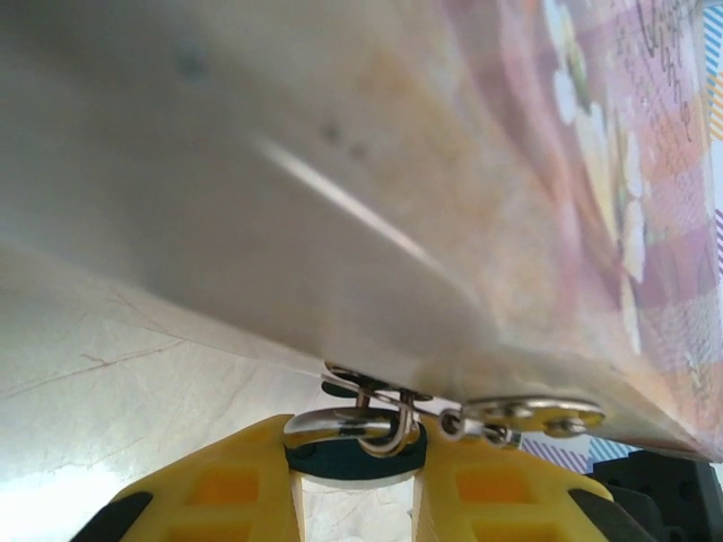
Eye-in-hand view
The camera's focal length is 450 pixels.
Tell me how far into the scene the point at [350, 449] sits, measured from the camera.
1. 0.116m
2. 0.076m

2

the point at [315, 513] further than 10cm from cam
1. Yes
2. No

1

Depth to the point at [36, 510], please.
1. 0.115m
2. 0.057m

1

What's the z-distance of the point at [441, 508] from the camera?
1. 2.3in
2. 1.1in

1

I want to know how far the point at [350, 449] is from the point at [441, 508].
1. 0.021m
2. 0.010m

1

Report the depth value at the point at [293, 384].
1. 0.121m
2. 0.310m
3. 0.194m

3

